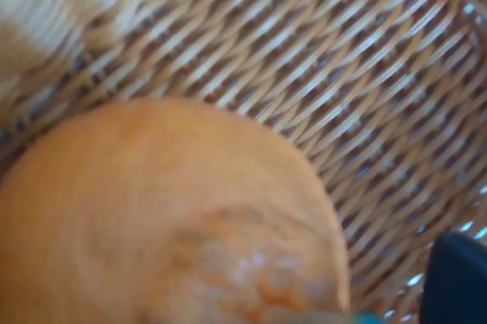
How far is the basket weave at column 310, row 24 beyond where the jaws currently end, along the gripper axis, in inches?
3 in
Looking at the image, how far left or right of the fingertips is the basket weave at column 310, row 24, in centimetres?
Right by 4 cm
